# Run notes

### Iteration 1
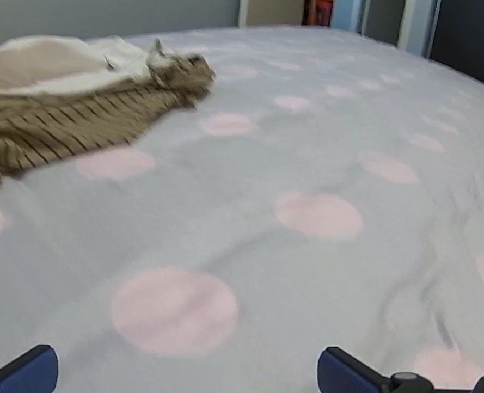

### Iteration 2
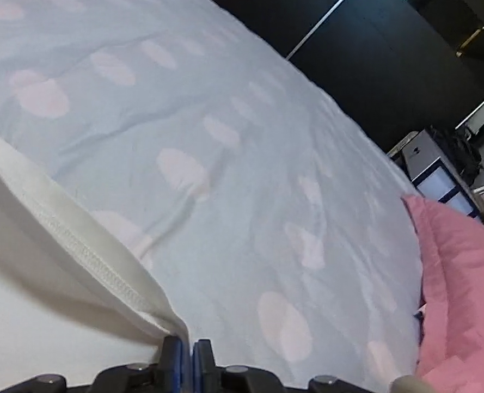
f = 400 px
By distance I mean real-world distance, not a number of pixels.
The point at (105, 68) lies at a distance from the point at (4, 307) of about 37.3 cm.
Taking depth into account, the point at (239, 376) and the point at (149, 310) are 6.5 cm apart.
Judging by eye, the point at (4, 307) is 18.5 cm from the camera.
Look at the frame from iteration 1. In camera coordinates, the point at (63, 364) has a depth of 18.2 cm.
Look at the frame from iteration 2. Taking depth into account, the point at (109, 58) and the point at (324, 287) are 40.0 cm apart.
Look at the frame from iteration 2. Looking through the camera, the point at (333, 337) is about 42.2 cm away.
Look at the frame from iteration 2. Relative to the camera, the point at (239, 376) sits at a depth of 9.8 cm.
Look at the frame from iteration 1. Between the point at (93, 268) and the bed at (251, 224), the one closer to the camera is the point at (93, 268).
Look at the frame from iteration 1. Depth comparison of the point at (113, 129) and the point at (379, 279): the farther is the point at (113, 129).
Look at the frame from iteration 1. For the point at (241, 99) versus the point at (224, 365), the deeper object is the point at (241, 99).
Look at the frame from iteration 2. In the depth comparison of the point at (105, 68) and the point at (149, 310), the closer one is the point at (149, 310).
